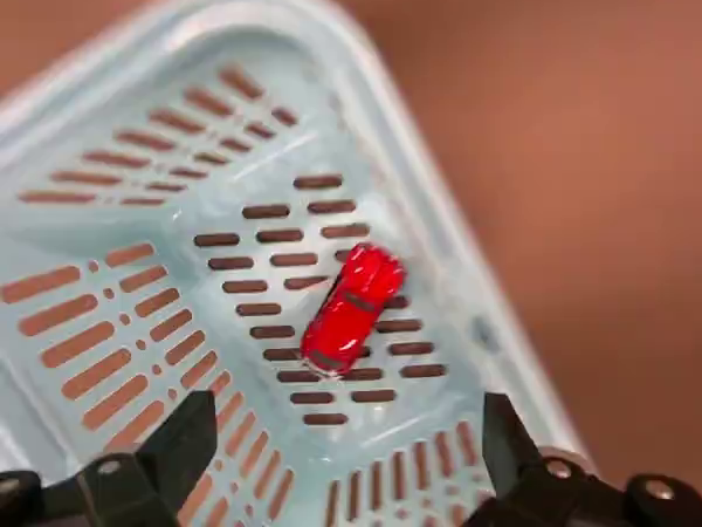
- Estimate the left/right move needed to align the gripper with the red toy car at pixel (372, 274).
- right by 0.3 centimetres
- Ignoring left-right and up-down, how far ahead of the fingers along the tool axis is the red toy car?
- approx. 17.0 centimetres
